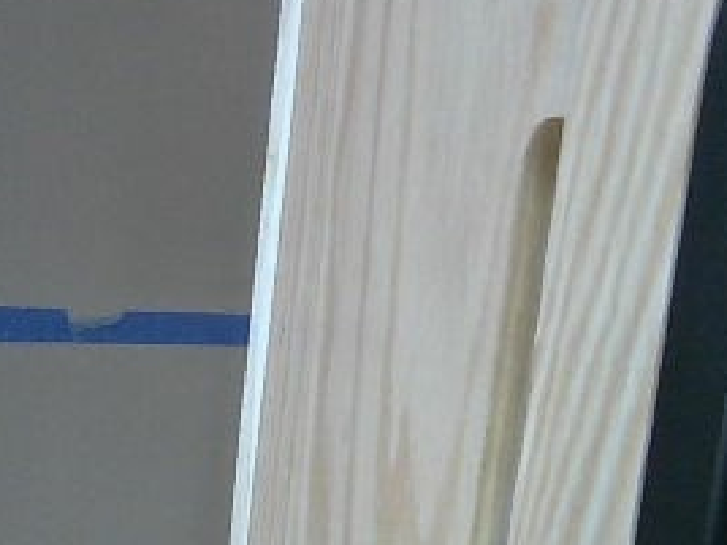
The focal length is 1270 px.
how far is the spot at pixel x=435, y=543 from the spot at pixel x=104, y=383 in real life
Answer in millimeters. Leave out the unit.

138

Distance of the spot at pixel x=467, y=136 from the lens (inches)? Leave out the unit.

10

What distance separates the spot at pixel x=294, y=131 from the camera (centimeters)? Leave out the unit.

35

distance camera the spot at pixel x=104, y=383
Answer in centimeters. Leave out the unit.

36

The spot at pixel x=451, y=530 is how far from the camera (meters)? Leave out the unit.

0.26

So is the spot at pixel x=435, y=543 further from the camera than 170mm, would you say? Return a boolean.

true

